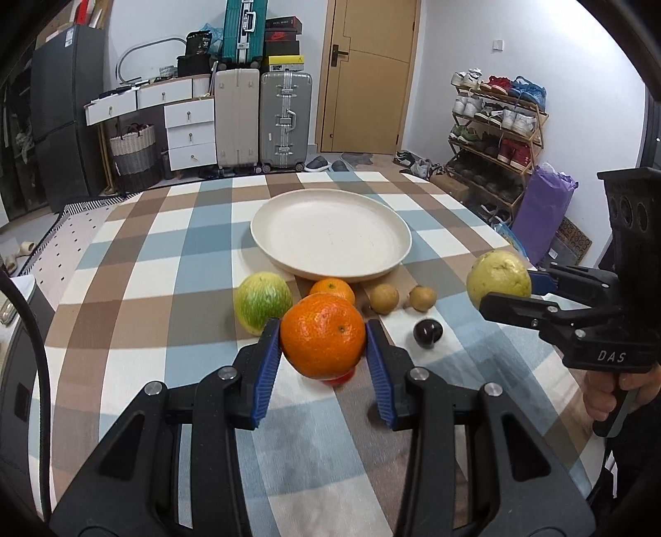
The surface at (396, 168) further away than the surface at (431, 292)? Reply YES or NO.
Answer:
YES
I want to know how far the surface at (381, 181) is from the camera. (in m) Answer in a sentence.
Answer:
The distance from the camera to the surface at (381, 181) is 0.60 m.
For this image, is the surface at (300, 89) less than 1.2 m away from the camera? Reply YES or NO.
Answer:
NO
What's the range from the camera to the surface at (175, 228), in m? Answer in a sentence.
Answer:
The camera sees the surface at (175, 228) at a depth of 0.36 m.
